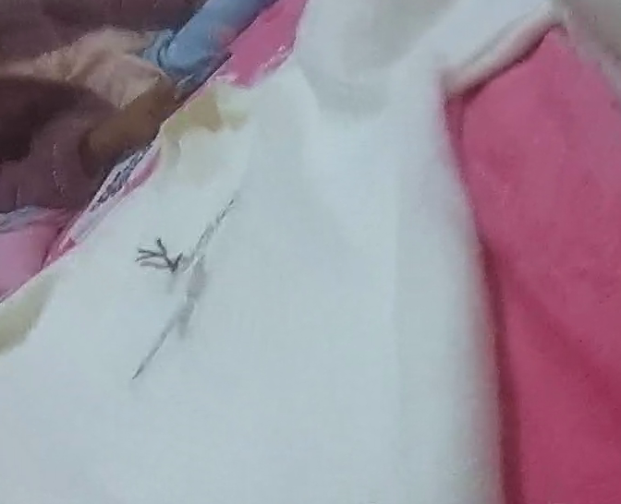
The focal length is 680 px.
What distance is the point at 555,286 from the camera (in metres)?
0.197

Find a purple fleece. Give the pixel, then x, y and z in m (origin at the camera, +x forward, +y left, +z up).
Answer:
(8, 114), at (1.067, 0.511, 0.241)

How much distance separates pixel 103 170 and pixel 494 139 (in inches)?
33.01

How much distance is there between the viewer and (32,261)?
0.966 meters

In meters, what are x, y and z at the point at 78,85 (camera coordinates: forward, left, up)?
(1.120, 0.405, 0.291)

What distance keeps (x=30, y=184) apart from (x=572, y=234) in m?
0.976

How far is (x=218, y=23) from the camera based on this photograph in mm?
1119

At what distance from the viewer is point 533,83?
0.306 metres

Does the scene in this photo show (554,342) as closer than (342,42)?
Yes

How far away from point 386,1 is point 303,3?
0.517 meters

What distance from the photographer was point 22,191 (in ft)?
3.365

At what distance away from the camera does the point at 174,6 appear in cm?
119.1

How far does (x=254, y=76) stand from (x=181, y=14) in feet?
1.753

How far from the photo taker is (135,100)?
3.397ft

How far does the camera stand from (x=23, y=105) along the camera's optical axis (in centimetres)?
107.3

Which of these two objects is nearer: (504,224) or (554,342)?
(554,342)

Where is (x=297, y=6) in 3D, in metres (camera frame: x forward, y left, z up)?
(0.897, 0.030, 0.332)
